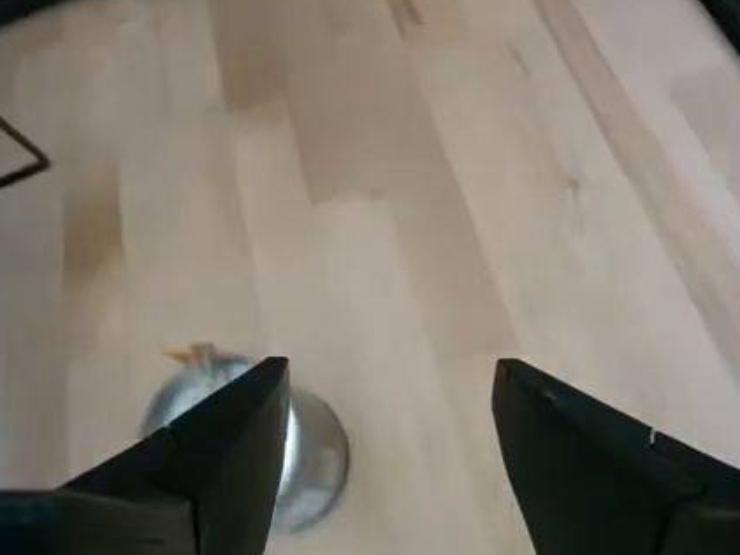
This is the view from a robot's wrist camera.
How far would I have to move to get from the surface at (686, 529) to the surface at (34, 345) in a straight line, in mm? About 427 mm
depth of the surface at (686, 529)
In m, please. About 0.057 m
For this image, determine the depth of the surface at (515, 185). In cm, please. About 37.4 cm
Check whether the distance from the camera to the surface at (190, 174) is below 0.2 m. No
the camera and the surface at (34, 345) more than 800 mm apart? No
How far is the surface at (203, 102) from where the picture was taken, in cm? About 45.1 cm
